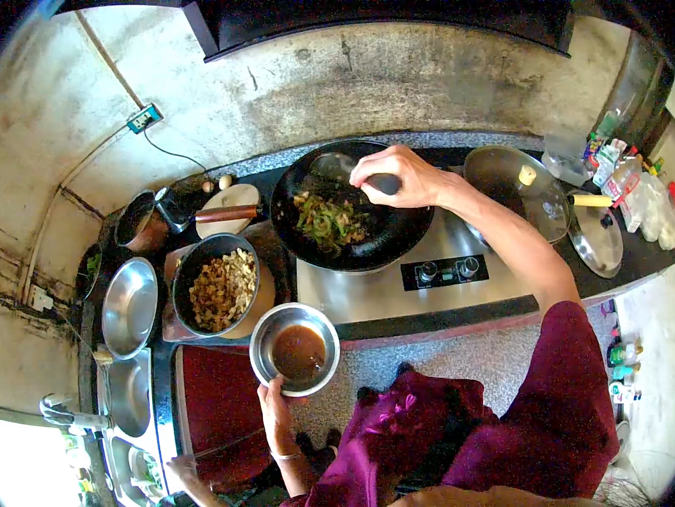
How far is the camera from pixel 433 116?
2.241 feet

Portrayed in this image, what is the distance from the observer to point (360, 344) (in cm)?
131.0

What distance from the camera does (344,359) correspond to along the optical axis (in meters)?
1.279

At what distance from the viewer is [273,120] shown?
67.2cm

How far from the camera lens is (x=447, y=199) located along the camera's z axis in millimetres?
286

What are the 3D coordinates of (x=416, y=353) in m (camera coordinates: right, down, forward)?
(0.429, 0.530, 1.264)

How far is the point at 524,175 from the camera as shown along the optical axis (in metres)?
0.444

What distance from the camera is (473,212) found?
27.6cm

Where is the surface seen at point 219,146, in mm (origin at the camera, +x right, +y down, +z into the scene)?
(-380, -353, 727)

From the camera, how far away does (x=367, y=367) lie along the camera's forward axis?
1252 mm

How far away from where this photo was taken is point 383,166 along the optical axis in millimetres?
282

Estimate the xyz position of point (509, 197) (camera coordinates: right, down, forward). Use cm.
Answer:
(41.2, -14.1, 51.0)

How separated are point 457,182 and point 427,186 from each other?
47mm
